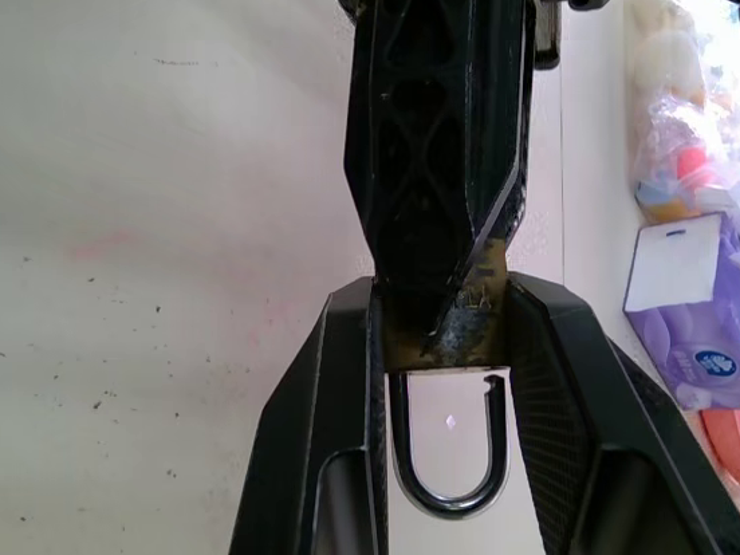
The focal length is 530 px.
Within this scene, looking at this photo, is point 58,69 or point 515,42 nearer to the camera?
point 515,42

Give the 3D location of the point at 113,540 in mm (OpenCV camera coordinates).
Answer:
(-60, 62, 124)

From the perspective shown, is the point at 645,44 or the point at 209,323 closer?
the point at 209,323

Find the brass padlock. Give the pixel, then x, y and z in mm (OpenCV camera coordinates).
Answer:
(451, 341), at (14, 11, 89)

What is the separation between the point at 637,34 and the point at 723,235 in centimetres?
20.0

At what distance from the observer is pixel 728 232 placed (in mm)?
346

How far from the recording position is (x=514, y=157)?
80 mm

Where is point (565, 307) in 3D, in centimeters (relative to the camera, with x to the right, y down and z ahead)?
(2.8, 0.4, 7.7)

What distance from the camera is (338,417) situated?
0.06m

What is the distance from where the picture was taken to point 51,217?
12.6cm

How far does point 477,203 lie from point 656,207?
0.36 m

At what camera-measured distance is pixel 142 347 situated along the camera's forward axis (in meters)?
0.14

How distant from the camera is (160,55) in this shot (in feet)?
0.50

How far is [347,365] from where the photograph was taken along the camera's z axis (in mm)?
70

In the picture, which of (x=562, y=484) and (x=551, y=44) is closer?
(x=562, y=484)

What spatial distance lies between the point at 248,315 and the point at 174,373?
0.092ft

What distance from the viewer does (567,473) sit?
6.5 cm

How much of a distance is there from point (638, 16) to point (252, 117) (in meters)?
0.42
